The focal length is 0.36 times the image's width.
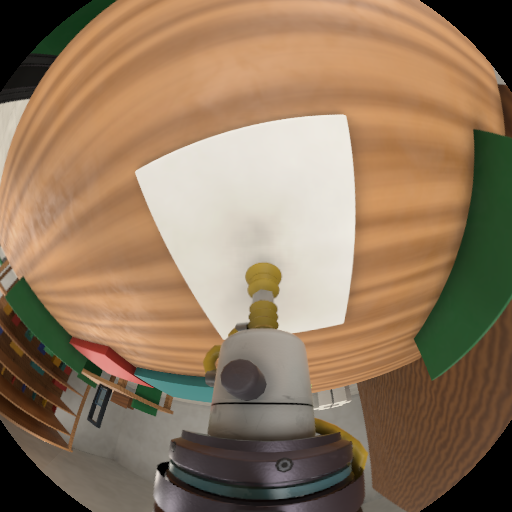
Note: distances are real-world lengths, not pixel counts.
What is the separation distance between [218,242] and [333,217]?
0.09 metres

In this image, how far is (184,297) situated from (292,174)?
167 millimetres

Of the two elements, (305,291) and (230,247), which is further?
(305,291)

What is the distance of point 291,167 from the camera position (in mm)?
110

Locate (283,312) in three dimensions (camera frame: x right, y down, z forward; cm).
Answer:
(2.9, 6.0, 18.8)

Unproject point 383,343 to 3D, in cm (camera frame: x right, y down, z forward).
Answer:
(24.0, 16.4, 25.8)

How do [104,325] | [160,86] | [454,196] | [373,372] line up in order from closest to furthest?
[160,86] → [454,196] → [104,325] → [373,372]

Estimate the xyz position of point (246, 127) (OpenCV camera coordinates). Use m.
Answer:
(-0.006, -0.081, 0.096)

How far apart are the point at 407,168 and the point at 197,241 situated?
0.625ft

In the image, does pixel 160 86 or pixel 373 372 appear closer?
pixel 160 86

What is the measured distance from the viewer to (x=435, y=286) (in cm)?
17.8

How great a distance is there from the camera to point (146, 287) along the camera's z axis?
0.19 metres

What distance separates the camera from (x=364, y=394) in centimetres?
85.2

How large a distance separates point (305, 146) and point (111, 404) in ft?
25.91

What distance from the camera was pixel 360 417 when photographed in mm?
2717

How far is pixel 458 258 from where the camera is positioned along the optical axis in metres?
0.14

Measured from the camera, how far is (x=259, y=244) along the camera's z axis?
0.470ft

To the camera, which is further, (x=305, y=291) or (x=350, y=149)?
(x=305, y=291)

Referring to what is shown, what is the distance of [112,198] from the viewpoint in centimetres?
12.9

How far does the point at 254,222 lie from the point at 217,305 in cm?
10.1

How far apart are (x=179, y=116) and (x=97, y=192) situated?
11.1cm

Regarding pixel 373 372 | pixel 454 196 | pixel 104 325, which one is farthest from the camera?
pixel 373 372

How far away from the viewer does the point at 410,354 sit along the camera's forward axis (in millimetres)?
319
